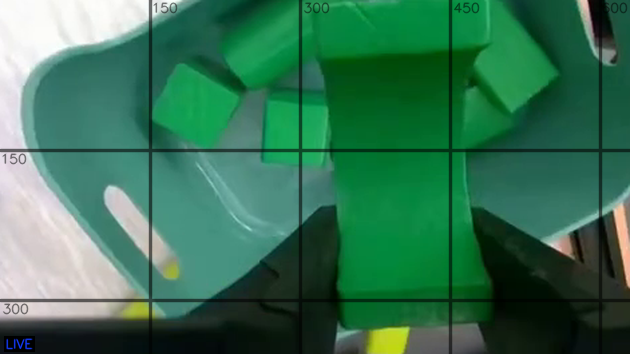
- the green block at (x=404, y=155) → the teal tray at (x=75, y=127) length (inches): 5.2
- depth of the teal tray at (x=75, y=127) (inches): 6.5
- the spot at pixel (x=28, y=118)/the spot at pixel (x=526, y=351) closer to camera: spot at pixel (x=526, y=351)
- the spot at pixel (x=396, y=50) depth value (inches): 3.0
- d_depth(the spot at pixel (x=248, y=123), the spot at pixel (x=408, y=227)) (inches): 5.8
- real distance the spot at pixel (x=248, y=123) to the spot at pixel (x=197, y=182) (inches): 1.6
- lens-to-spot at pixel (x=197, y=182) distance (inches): 9.2
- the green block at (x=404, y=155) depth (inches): 3.5
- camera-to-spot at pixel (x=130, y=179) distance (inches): 7.4
